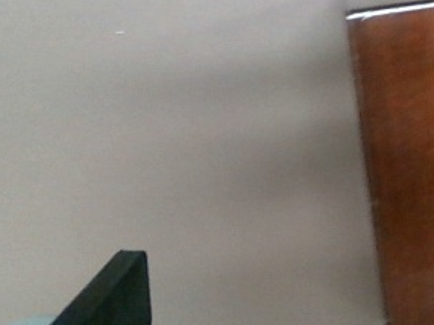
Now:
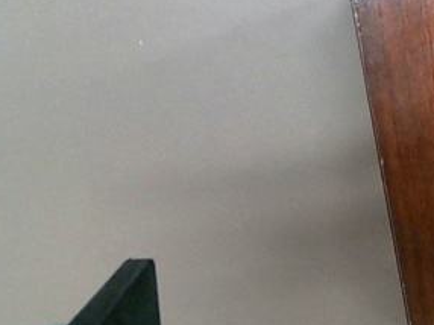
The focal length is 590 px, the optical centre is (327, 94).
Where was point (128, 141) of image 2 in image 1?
[105, 133]
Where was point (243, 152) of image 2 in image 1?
[225, 148]
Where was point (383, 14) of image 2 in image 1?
[383, 57]
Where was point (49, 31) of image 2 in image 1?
[21, 15]
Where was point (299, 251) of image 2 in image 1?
[279, 246]
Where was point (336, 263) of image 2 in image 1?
[315, 258]
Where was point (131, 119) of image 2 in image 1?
[109, 110]
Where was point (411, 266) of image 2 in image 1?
[397, 304]
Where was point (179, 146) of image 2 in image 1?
[159, 140]
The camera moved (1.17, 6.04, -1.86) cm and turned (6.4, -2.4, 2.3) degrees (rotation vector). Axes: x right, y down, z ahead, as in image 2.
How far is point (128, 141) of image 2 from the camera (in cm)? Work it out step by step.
Match in image 1: (105, 133)
Lens distortion: small
Without the rotation = (105, 133) rotated by (-6.4, 2.4, -2.3) degrees = (133, 207)
Shift in y = 207 - 141 = 66 px
Pixels from centre = 207 - 94 = 113 px
Depth = (focal length * move down - pixels from centre * move ahead) / shift = (590 * 6.04 - 113 * (-1.86)) / 66 = (3563.6 - (-210.18)) / 66 = 3773.78 / 66 = 57.2 cm
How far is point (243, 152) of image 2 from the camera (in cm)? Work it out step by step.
Match in image 1: (225, 148)
Lens distortion: small
Without the rotation = (225, 148) rotated by (-6.4, 2.4, -2.3) degrees = (252, 218)
Shift in y = 218 - 152 = 66 px
Pixels from centre = 218 - 94 = 124 px
Depth = (focal length * move down - pixels from centre * move ahead) / shift = (590 * 6.04 - 124 * (-1.86)) / 66 = (3563.6 - (-230.64)) / 66 = 3794.24 / 66 = 57.5 cm
